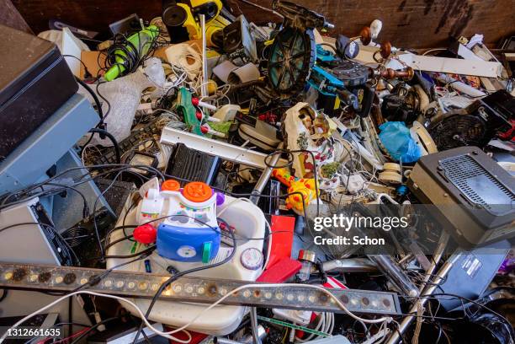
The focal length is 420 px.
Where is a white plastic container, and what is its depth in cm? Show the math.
Pixel: (230, 270)
Endpoints: (132, 312), (263, 233)
Size in the image = sqrt((263 - 132)^2 + (312 - 233)^2) = 153 px
Physical size ≈ 31.7 cm
Distance = focal length * physical size / size in the image = 420 * 31.7 / 153 = 87.0 cm
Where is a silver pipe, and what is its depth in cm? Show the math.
Pixel: (265, 177)
Endpoints: (252, 201), (282, 142)
Size in the image = sqrt((282 - 252)^2 + (201 - 142)^2) = 66 px
Physical size ≈ 18.4 cm
Distance = focal length * physical size / size in the image = 420 * 18.4 / 66 = 117.1 cm
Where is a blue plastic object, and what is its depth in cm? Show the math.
Pixel: (188, 243)
Endpoints: (156, 241), (219, 244)
Size in the image = sqrt((219 - 156)^2 + (244 - 241)^2) = 63 px
Physical size ≈ 12.1 cm
Distance = focal length * physical size / size in the image = 420 * 12.1 / 63 = 80.7 cm
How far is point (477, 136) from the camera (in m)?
1.43
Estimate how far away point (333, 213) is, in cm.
118.9
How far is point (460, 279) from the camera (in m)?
1.08
